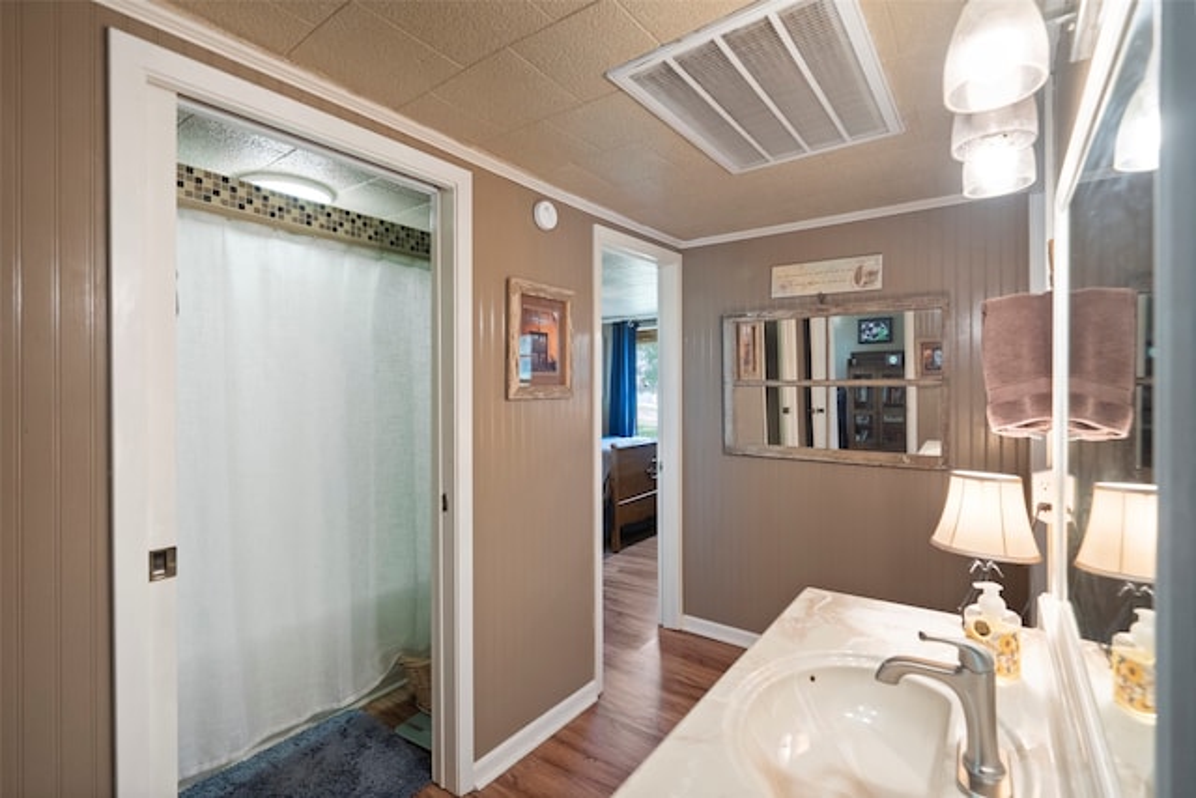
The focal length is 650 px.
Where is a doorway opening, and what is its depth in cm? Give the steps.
Pixel: (299, 441)
Opposite edges: (288, 139), (305, 727)
Span in the image = √((305 - 288)² + (727 - 139)²) = 588 px
True span ≈ 195.0 cm
Distance from the camera = focal length × true span / span in the image = 650 × 195.0 / 588 = 215.6 cm
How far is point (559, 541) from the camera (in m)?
2.211
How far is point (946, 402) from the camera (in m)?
2.257
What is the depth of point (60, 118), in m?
1.138
